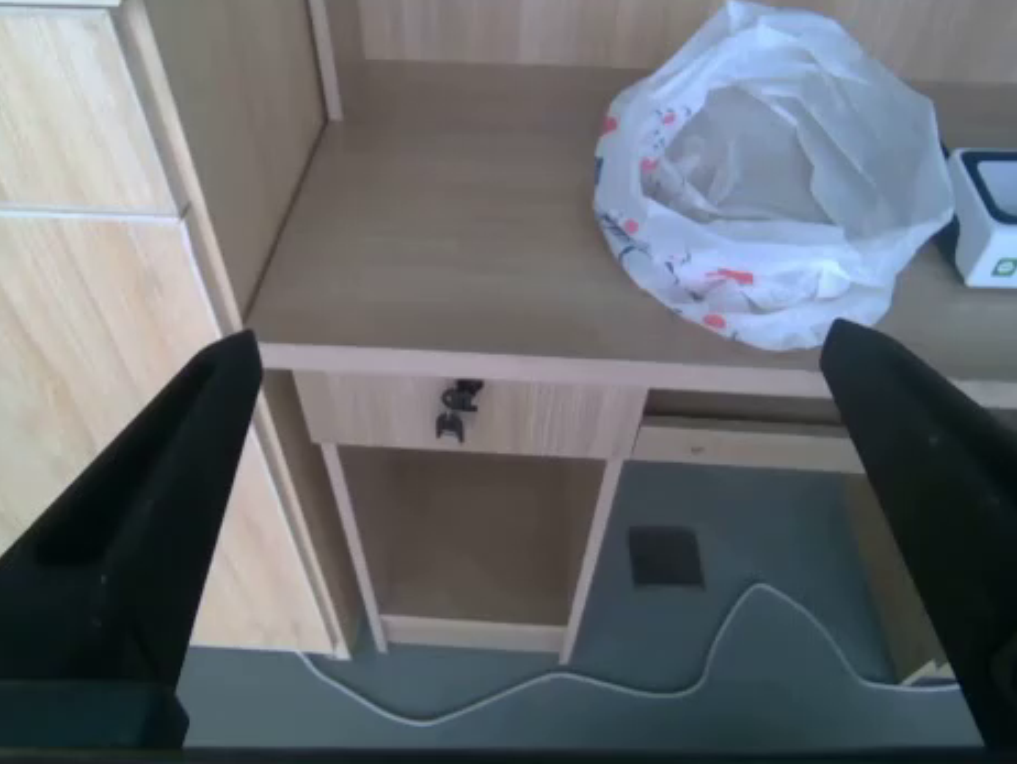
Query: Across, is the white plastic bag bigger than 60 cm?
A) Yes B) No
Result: B) No
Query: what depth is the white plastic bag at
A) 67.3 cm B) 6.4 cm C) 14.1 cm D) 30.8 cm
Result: A) 67.3 cm
